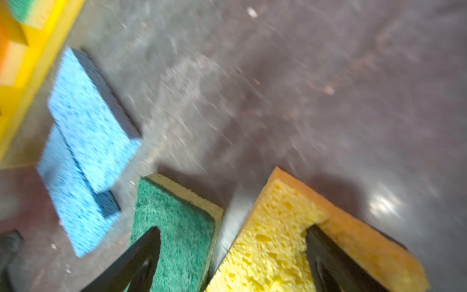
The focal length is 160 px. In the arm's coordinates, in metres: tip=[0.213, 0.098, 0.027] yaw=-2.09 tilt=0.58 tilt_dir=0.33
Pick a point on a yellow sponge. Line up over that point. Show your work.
Yellow sponge: at (273, 232)
Going straight down, the gripper lands at: (241, 218)
Error right in the image ~ 0.024 m
Error up in the image ~ 0.004 m
Image right, in the arm's axes = (cos(yaw), sin(yaw)) = (cos(-2.09), sin(-2.09)) = (-0.496, -0.868)
Image up, in the arm's axes = (-sin(yaw), cos(yaw)) = (0.868, -0.496)
Move = error right * image right + error up * image up = 0.024 * (-0.496, -0.868) + 0.004 * (0.868, -0.496) = (-0.008, -0.023) m
Target = tip + move = (0.213, 0.098) + (-0.008, -0.023) = (0.205, 0.075) m
Distance to move = sqrt((-0.008)**2 + (-0.023)**2) = 0.024 m
Lined up before moving (within 0.02 m)? 0.024 >= 0.02, so no
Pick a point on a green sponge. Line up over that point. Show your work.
Green sponge: at (176, 228)
Going straight down, the gripper lands at: (241, 218)
Error right in the image ~ -0.039 m
Error up in the image ~ -0.006 m
Image right, in the arm's axes = (cos(yaw), sin(yaw)) = (cos(-2.09), sin(-2.09)) = (-0.496, -0.868)
Image up, in the arm's axes = (-sin(yaw), cos(yaw)) = (0.868, -0.496)
Move = error right * image right + error up * image up = -0.039 * (-0.496, -0.868) + (-0.006) * (0.868, -0.496) = (0.014, 0.037) m
Target = tip + move = (0.213, 0.098) + (0.014, 0.037) = (0.227, 0.135) m
Distance to move = sqrt(0.014**2 + 0.037**2) = 0.040 m
Lined up before moving (within 0.02 m)? 0.040 >= 0.02, so no
